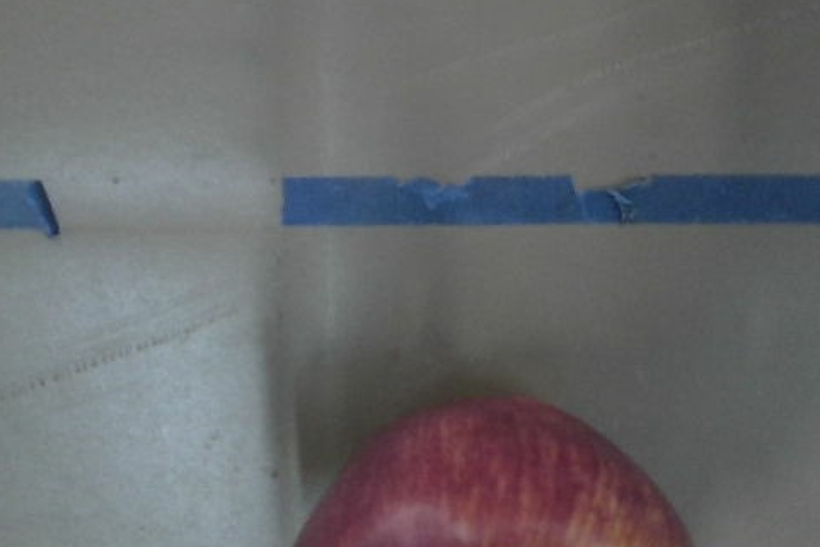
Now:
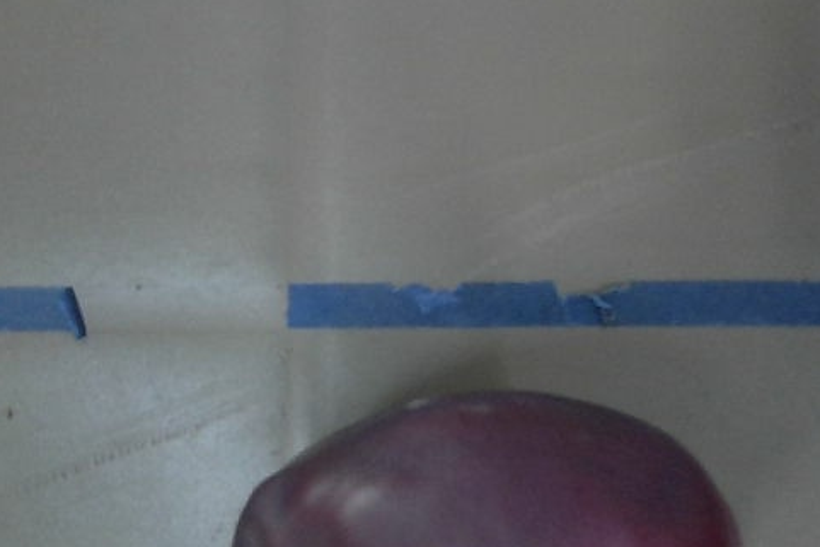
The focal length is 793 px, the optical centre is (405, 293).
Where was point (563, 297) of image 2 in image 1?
[580, 193]
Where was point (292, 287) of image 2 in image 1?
[287, 181]
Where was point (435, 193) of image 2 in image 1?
[445, 76]
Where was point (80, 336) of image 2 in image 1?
[53, 234]
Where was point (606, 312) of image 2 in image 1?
[625, 209]
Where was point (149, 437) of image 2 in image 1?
[134, 342]
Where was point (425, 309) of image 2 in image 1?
[432, 205]
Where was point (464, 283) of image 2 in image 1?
[475, 178]
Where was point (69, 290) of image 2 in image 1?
[37, 184]
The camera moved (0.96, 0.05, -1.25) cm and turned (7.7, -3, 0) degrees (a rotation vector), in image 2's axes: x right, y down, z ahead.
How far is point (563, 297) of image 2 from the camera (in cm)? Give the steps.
Same point in image 1: (580, 193)
Lens distortion: small
With the camera's turn undone = (580, 193) rotated by (-7.7, 3, 0) degrees = (623, 300)
Parallax in x = 623 - 563 = 60 px
Pixels from centre = 623 - 405 = 218 px
Depth = (focal length · move right - pixels from centre · move ahead) / parallax = (793 · 0.96 - 218 · (-1.25)) / 60 = (761.28 - (-272.5)) / 60 = 1033.78 / 60 = 17.2 cm
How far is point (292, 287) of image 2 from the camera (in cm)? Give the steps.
Same point in image 1: (287, 181)
Lens distortion: small
With the camera's turn undone = (287, 181) rotated by (-7.7, 3, 0) degrees = (330, 289)
Parallax in x = 330 - 292 = 38 px
Pixels from centre = 330 - 405 = -75 px
Depth = (focal length · move right - pixels from centre · move ahead) / parallax = (793 · 0.96 - (-75) · (-1.25)) / 38 = (761.28 - 93.75) / 38 = 667.53 / 38 = 17.6 cm
